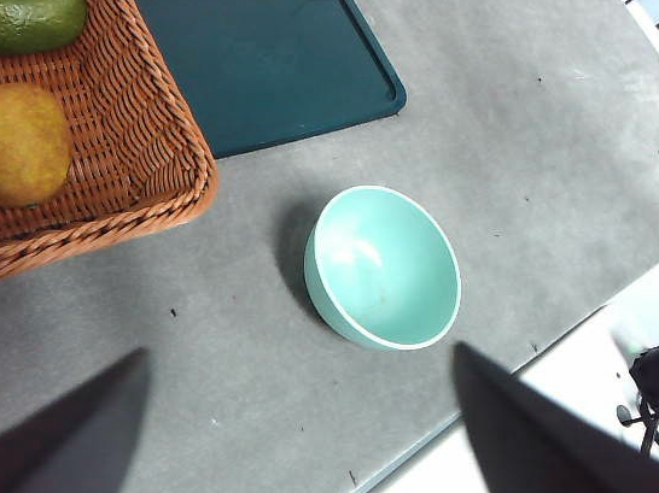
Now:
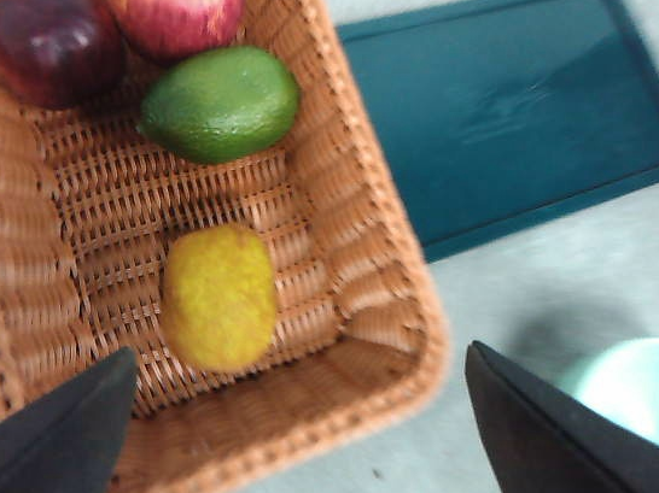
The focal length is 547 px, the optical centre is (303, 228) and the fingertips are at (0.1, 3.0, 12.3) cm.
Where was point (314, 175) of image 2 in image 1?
[104, 72]
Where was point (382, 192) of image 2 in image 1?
[159, 69]
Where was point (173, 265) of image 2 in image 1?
out of view
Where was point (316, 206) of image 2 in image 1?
[108, 99]
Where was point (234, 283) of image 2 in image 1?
[30, 119]
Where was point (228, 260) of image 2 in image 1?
[23, 101]
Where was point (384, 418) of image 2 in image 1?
[165, 223]
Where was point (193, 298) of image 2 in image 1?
out of view
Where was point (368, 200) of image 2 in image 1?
[149, 75]
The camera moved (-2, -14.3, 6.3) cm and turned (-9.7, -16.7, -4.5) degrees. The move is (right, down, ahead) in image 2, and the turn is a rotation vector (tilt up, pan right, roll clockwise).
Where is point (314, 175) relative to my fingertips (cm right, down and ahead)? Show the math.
In image 1: (104, 72)
Lens distortion: small
Corrected for the turn = (104, 72) rotated by (9.7, 16.7, 4.5) degrees = (281, -31)
Shift in y = -31 - 175 = -206 px
Pixels from centre = -31 - 228 = -259 px
Depth = (focal length * move down - pixels from centre * move ahead) / shift = (547 * (-14.3) - (-259) * 6.3) / (-206) = (-7822.1 - (-1631.7)) / (-206) = -6190.4 / (-206) = 30.1 cm
Right of the camera = (x - centre x) * depth / focal length = (314 - 303) * 30.1 / 547 = 0.6 cm
Down from the camera = (y - centre y) * depth / focal length = (175 - 228) * 30.1 / 547 = -2.9 cm
From the fingertips = (right, down, depth) - fingertips = (0.6, -2.9, 30.1) - (0.1, 3.0, 12.3) = (0.5, -5.9, 17.8) cm
Between the fingers? no
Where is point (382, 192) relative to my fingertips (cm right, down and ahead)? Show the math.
In image 1: (159, 69)
Lens distortion: small
Corrected for the turn = (159, 69) rotated by (9.7, 16.7, 4.5) degrees = (335, -37)
Shift in y = -37 - 192 = -229 px
Pixels from centre = -37 - 228 = -265 px
Depth = (focal length * move down - pixels from centre * move ahead) / shift = (547 * (-14.3) - (-265) * 6.3) / (-229) = (-7822.1 - (-1669.5)) / (-229) = -6152.6 / (-229) = 26.9 cm
Right of the camera = (x - centre x) * depth / focal length = (382 - 303) * 26.9 / 547 = 3.9 cm
Down from the camera = (y - centre y) * depth / focal length = (192 - 228) * 26.9 / 547 = -1.8 cm
From the fingertips = (right, down, depth) - fingertips = (3.9, -1.8, 26.9) - (0.1, 3.0, 12.3) = (3.8, -4.8, 14.6) cm
Between the fingers? no
